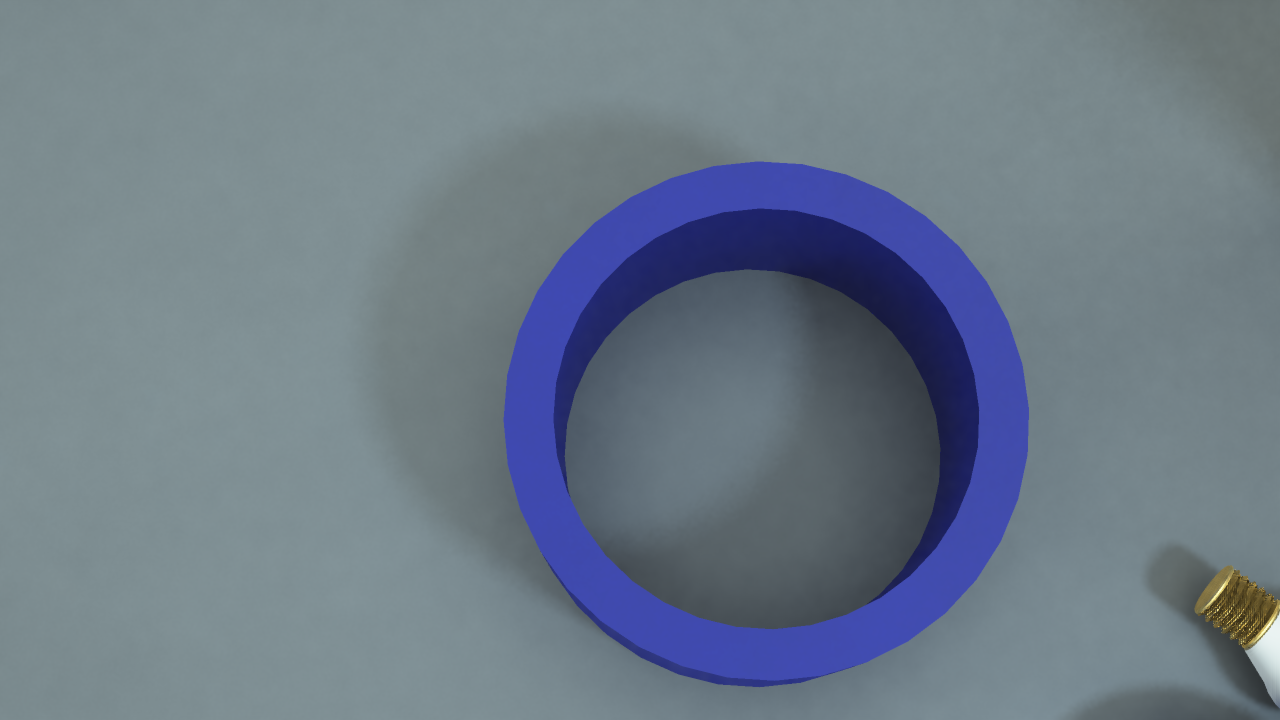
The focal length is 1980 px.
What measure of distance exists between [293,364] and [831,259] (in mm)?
112

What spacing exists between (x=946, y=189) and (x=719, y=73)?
0.175ft

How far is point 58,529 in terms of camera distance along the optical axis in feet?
1.304

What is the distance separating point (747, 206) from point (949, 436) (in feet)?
0.215

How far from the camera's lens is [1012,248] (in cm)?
40.7

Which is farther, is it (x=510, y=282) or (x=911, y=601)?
(x=510, y=282)

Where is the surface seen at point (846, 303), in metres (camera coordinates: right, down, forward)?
(0.042, -0.012, 0.405)

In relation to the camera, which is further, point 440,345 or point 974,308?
point 440,345

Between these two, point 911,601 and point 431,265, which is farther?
point 431,265

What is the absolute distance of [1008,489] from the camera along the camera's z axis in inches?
13.77

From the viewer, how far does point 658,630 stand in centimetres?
34.5

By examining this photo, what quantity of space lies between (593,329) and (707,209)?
3.7 cm

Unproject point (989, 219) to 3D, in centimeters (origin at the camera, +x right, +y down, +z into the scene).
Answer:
(7.2, -2.9, 40.9)

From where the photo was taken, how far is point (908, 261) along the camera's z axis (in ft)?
1.173

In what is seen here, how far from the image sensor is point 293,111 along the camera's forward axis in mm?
414

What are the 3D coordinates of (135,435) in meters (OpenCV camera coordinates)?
(-0.102, 0.015, 0.401)

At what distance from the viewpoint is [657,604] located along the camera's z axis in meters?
0.346

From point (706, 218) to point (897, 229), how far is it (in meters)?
0.035

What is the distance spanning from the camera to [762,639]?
345 mm

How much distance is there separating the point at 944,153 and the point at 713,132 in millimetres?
48

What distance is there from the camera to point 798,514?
15.64 inches
